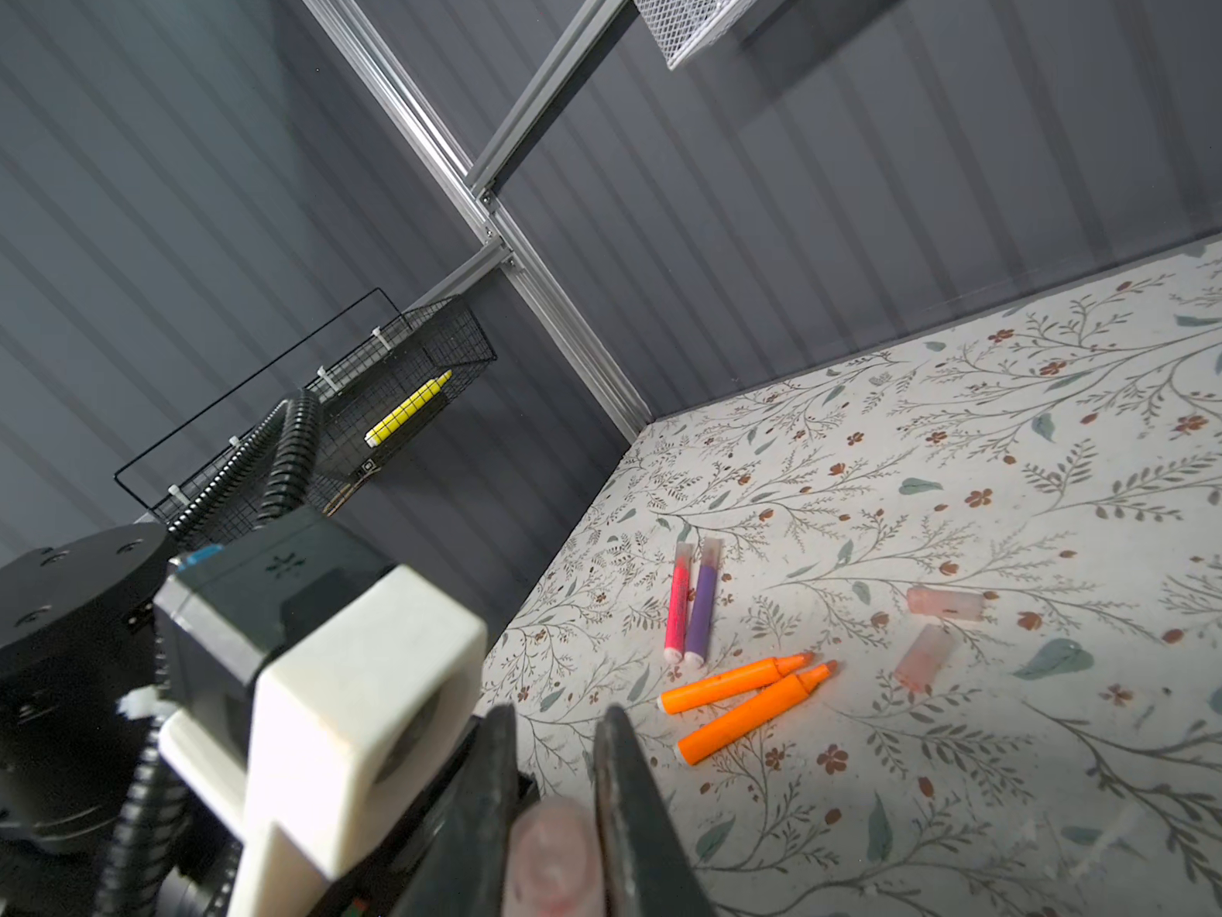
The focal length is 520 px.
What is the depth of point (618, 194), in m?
0.707
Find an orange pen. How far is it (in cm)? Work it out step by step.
Location: (791, 689)
Endpoints: (678, 756), (837, 663)
Size in pixels = √((837 − 678)² + (756 − 663)²) = 184 px
Actual size ≈ 12.0 cm
Depth = focal length × actual size / size in pixels = 520 × 12.0 / 184 = 33.9 cm
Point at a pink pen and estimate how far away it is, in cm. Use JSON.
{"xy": [682, 551], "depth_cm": 53.3}
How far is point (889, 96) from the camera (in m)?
0.480
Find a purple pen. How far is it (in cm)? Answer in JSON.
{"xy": [698, 631], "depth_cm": 43.2}
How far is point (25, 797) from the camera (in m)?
0.132
